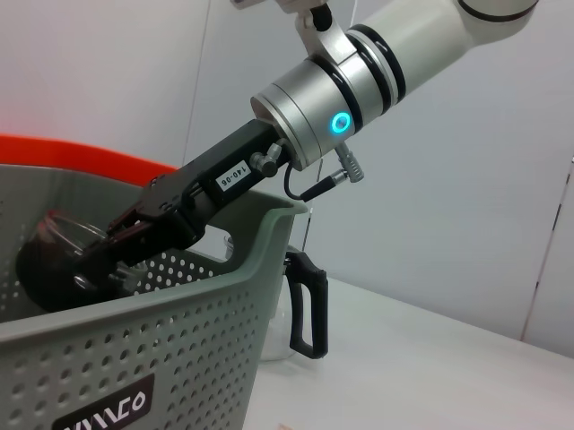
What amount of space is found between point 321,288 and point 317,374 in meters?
0.094

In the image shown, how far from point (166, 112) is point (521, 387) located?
522mm

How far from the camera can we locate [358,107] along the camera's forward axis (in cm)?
35.6

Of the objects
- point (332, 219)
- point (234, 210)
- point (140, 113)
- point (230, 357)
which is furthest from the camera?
point (332, 219)

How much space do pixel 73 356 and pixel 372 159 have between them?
77.5 centimetres

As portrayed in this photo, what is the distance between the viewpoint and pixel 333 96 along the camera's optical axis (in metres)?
0.350

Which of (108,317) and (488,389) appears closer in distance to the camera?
(108,317)

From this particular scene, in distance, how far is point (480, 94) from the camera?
843mm

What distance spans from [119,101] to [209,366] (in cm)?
33.2

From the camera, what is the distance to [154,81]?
58.1 centimetres

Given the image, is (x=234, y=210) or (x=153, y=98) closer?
(x=234, y=210)

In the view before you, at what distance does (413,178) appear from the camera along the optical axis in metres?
0.905

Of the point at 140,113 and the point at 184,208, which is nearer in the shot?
the point at 184,208

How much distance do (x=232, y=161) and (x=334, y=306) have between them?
19.83 inches

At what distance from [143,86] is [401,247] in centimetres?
52.8

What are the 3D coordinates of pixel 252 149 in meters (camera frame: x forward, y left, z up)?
(0.355, 0.019, 0.045)

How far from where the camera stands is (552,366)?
2.444 feet

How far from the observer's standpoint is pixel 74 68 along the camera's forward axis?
0.497 m

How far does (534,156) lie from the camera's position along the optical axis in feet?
2.663

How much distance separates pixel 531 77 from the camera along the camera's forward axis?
0.806 meters

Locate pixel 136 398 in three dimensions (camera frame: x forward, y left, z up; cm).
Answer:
(26.0, 6.8, -8.5)

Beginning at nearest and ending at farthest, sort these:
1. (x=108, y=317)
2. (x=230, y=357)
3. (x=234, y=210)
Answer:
1. (x=108, y=317)
2. (x=230, y=357)
3. (x=234, y=210)

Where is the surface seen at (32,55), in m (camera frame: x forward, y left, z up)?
(0.460, 0.207, 0.137)
